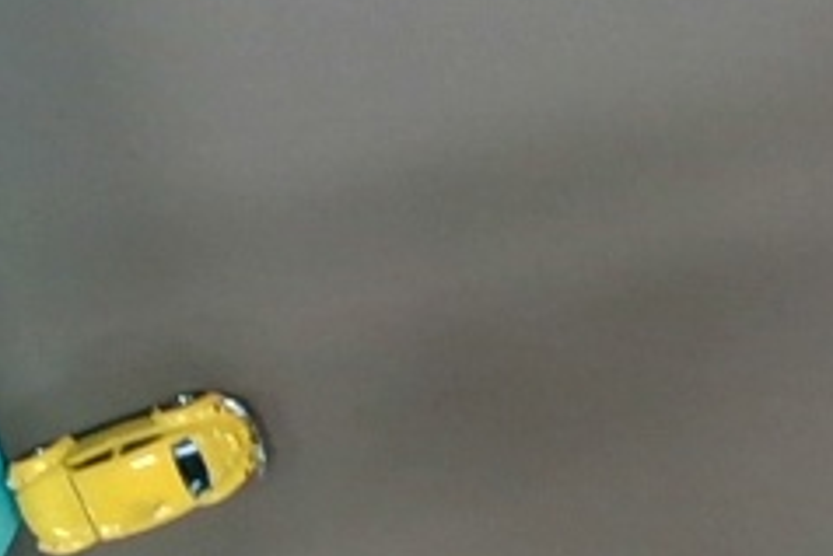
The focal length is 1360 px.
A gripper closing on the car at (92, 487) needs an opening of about 4.7 cm.
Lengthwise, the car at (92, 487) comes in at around 10.9 cm.
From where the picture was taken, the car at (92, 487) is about 57.1 cm away.
